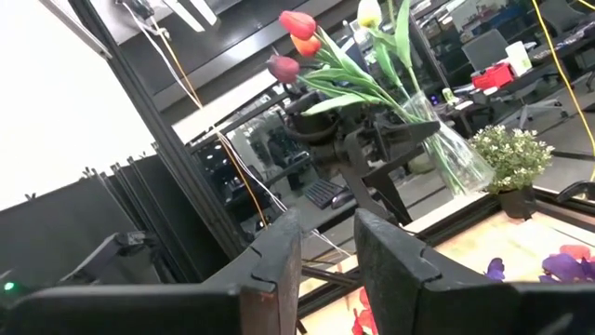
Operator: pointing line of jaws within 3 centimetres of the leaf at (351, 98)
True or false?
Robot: False.
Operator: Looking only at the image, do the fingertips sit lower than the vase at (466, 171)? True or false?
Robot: True.
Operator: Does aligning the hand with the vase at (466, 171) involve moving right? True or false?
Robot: True.
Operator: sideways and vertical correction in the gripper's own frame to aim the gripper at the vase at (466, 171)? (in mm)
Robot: Right: 189 millimetres / down: 77 millimetres.
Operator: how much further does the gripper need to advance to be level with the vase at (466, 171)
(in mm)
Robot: 247 millimetres.
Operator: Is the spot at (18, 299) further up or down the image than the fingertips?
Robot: Down.
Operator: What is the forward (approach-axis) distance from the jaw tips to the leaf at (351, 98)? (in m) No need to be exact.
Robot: 0.34 metres.
